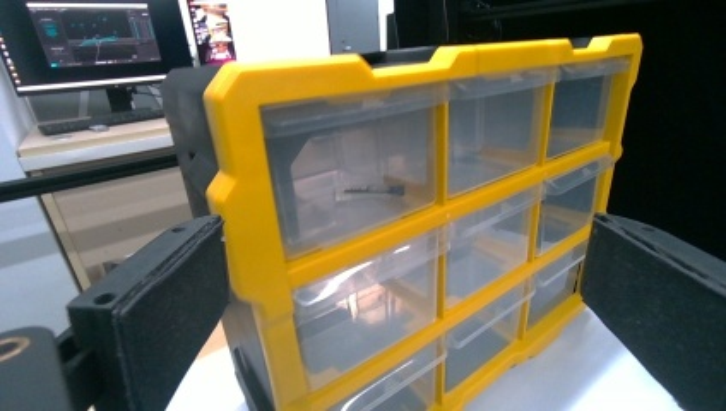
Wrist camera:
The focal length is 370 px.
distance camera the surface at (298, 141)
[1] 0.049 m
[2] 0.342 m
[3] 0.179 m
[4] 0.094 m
[3]
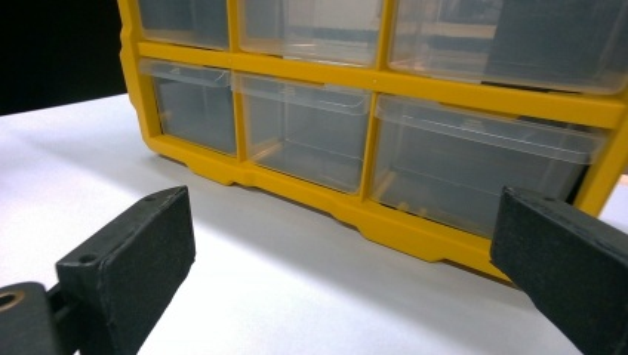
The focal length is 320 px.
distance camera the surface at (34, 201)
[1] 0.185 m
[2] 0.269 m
[2]
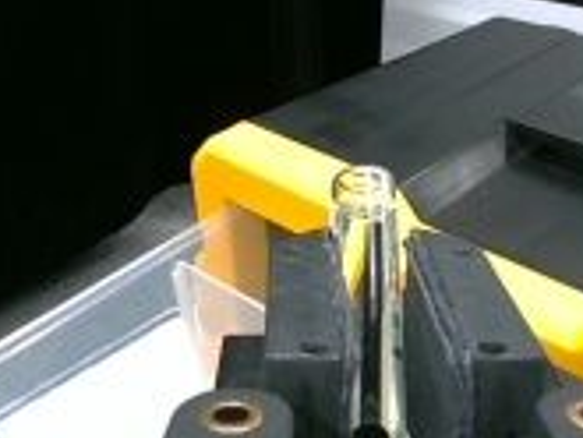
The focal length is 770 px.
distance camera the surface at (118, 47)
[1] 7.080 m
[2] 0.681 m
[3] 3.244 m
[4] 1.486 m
[4]
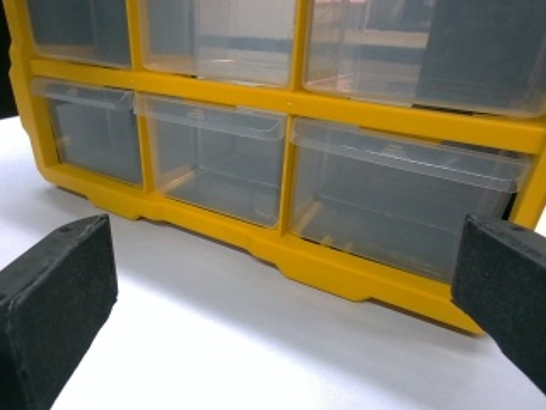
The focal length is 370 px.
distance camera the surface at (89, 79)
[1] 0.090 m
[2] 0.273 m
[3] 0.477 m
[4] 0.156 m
[2]
